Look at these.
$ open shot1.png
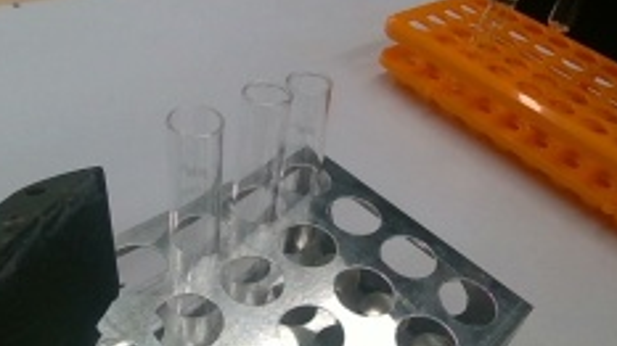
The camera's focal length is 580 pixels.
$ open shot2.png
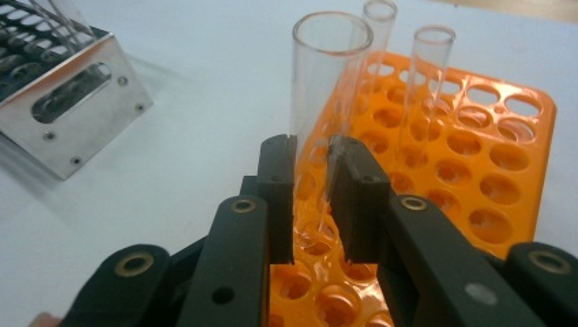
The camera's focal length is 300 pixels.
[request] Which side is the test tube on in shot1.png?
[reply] Left.
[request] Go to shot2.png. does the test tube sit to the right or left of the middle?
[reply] Right.
